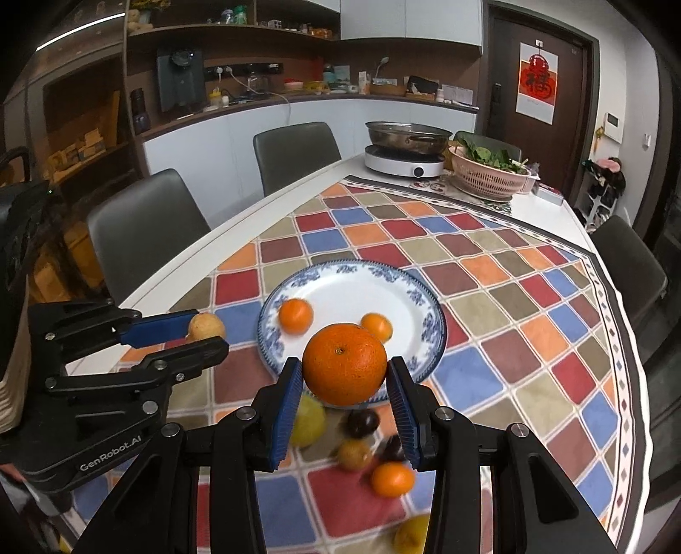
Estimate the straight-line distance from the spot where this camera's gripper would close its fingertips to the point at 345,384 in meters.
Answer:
0.024

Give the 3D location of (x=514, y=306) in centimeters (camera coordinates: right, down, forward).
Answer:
(24.6, 1.8, 32.4)

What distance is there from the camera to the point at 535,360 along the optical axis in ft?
0.843

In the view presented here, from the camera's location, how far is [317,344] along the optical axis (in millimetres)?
114

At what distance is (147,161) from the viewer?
0.634m

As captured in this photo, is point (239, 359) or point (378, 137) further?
point (378, 137)

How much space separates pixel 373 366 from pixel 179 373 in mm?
91

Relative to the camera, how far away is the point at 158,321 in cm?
13.2

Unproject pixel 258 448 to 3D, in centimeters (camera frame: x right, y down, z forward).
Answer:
(-2.4, 4.4, 6.3)

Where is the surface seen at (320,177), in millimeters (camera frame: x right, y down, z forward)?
(-69, -331, 698)

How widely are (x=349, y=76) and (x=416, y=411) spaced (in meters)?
2.425

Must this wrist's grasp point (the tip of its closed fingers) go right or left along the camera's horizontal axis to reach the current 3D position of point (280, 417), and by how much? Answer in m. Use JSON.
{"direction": "left", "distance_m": 0.021}

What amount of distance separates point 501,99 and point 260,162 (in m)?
1.983

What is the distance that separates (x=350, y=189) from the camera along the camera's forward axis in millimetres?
623

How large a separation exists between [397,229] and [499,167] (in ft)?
1.480

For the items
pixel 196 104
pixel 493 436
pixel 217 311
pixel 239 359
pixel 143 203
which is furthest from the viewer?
pixel 196 104

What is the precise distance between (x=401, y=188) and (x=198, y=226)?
64.0cm

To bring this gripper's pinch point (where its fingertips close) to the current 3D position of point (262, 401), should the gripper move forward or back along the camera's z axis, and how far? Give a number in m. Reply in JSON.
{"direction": "back", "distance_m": 0.047}

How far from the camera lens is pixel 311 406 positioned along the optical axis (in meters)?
0.195

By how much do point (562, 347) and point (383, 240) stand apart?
0.339m

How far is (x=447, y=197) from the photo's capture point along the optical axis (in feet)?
2.005

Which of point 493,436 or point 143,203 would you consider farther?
point 143,203

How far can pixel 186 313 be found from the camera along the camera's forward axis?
0.150 metres

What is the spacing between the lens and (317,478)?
0.183 m

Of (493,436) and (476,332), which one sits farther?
(476,332)

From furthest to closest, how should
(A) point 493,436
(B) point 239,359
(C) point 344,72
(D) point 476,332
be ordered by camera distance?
(C) point 344,72
(D) point 476,332
(B) point 239,359
(A) point 493,436

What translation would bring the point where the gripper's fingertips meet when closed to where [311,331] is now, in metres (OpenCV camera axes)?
(-0.039, 0.007, 0.168)
